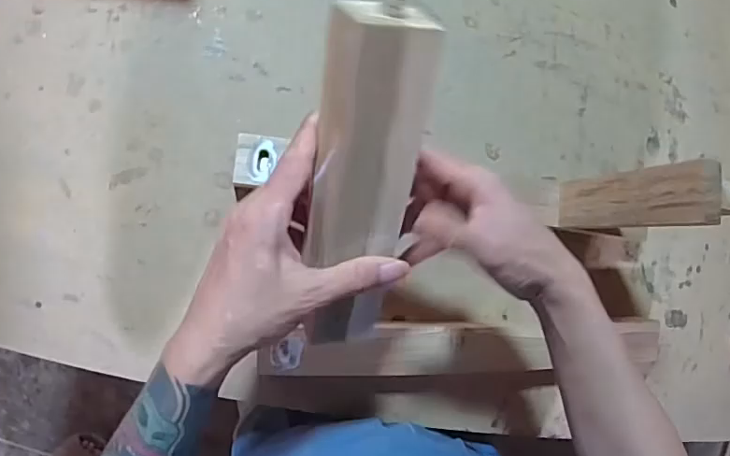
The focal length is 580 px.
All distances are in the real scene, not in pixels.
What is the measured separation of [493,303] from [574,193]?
14.4cm

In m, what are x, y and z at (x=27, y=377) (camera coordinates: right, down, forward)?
(-0.853, 0.395, 1.259)

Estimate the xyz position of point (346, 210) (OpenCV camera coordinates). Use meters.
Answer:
(-0.010, -0.010, 0.320)

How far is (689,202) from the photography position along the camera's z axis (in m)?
0.372

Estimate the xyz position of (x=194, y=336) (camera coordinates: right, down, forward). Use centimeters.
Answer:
(-9.6, 6.3, 31.5)

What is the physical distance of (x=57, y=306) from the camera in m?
0.514

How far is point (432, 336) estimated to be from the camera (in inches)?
21.20

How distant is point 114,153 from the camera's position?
0.526 meters

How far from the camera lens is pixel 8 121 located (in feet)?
1.649

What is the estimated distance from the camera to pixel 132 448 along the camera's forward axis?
0.311 m

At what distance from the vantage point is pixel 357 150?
11.81 inches

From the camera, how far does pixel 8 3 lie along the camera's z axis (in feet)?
1.651

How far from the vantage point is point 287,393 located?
0.552 metres
